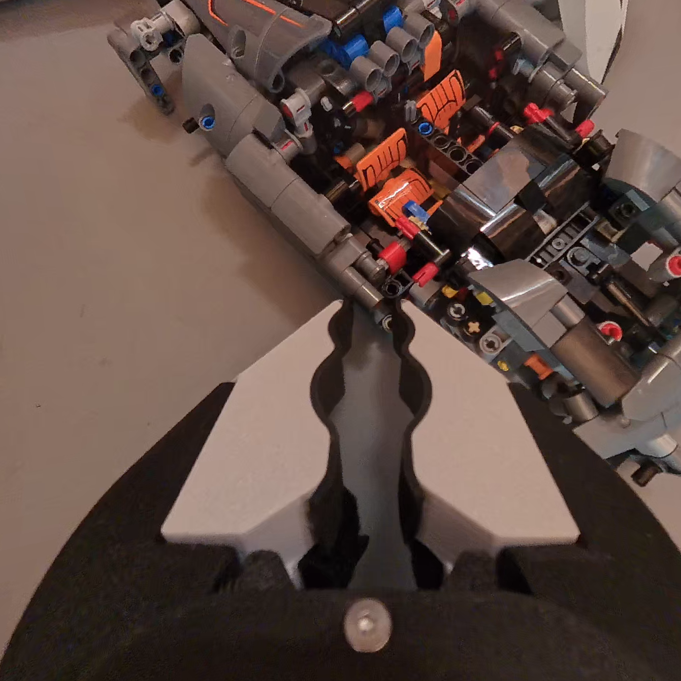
1. need distance the spot at pixel (567, 670) to the grey table @ (43, 276)
Give it in centimetres. No need to be exact.
23 cm.
2. Give me the range from the camera to the spot at pixel (219, 51). Give it in centimetres. No need to be exact.
15 cm.
3. Is the gap between the camera and the grey table @ (43, 276) smaller than 12 cm? Yes or no?
No.
4. What's the range from the camera to the spot at pixel (212, 136)? Give it in centimetres. No need to be exact.
15 cm.
5. If you stretched a string from the spot at pixel (112, 465) straight to the spot at pixel (184, 327), how long would it be? Give it in centimetres. No need to be exact.
6 cm.
6. What depth does the camera see the spot at pixel (106, 526) at? Give it in centimetres. No need to be exact.
7 cm.
7. From the camera's point of view, is the spot at pixel (89, 525) more than 12 cm away? Yes or no?
No.
8. Which has the larger depth value, the spot at pixel (567, 670) or the spot at pixel (184, 327)?
The spot at pixel (184, 327).
